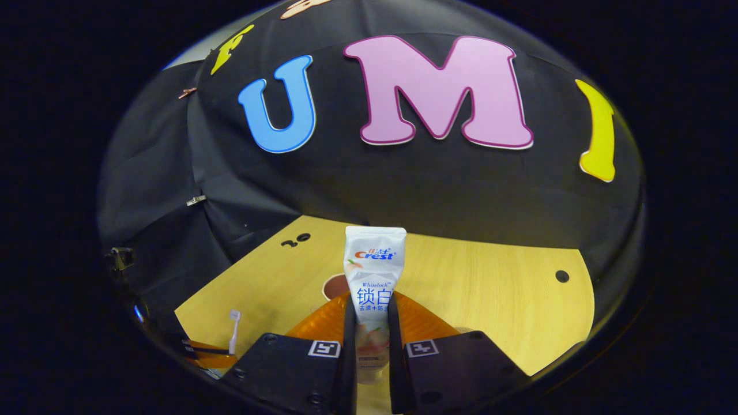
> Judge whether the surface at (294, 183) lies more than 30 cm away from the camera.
yes
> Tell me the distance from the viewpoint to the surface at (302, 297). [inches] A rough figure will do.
It's 15 in away.
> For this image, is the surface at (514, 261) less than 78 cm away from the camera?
yes
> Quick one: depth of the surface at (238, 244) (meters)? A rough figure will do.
It's 0.80 m away.
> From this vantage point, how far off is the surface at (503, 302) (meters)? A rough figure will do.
About 0.29 m.
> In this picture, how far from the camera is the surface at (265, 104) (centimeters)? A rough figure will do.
Roughly 40 cm.
